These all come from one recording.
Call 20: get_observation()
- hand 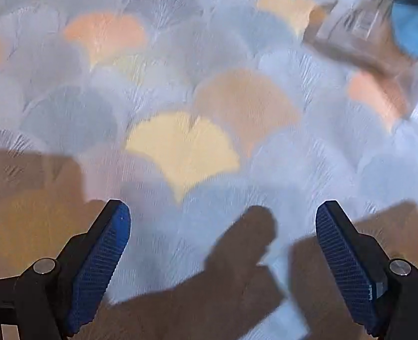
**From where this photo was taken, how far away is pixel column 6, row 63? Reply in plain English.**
The estimated depth of pixel column 6, row 63 from the camera is 15.4 cm.

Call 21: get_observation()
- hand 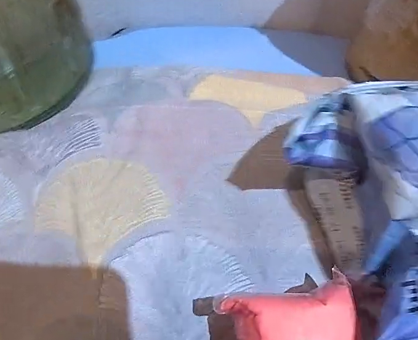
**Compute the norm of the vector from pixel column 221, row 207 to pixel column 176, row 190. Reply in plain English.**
A string stretched from pixel column 221, row 207 to pixel column 176, row 190 would measure 2.0 cm.

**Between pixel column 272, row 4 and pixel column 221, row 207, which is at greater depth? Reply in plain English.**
When pixel column 272, row 4 and pixel column 221, row 207 are compared by camera distance, the farther is pixel column 272, row 4.

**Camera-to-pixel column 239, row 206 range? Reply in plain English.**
Pixel column 239, row 206 has a depth from the camera of 15.0 cm.

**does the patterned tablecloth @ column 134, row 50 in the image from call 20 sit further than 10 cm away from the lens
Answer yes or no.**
yes

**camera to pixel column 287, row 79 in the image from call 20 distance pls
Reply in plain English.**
Along the camera's viewing axis, pixel column 287, row 79 in the image from call 20 is 17.7 cm out.

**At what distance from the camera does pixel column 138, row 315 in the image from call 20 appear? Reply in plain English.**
Seen from the camera, pixel column 138, row 315 in the image from call 20 lies at a depth of 12.3 cm.

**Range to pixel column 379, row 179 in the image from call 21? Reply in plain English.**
Along the camera's viewing axis, pixel column 379, row 179 in the image from call 21 is 11.5 cm out.

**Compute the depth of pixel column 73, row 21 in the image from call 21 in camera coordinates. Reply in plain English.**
The scene depth at pixel column 73, row 21 in the image from call 21 is 18.0 cm.

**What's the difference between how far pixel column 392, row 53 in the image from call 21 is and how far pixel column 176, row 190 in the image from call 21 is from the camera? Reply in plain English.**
Along the depth axis, pixel column 392, row 53 in the image from call 21 lies beyond pixel column 176, row 190 in the image from call 21 by 2.4 cm.

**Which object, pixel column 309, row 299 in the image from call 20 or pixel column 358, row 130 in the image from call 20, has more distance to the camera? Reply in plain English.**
Comparing pixel column 309, row 299 in the image from call 20 with pixel column 358, row 130 in the image from call 20, the object at greater depth is pixel column 358, row 130 in the image from call 20.

